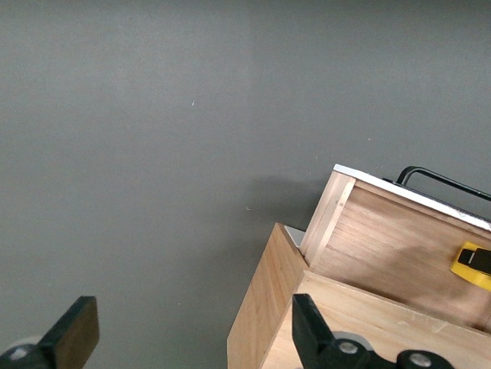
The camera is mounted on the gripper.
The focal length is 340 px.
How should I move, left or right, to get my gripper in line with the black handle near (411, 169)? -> right
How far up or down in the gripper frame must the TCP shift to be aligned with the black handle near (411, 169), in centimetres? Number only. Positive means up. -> 6.5
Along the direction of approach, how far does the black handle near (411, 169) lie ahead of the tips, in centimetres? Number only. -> 27.1
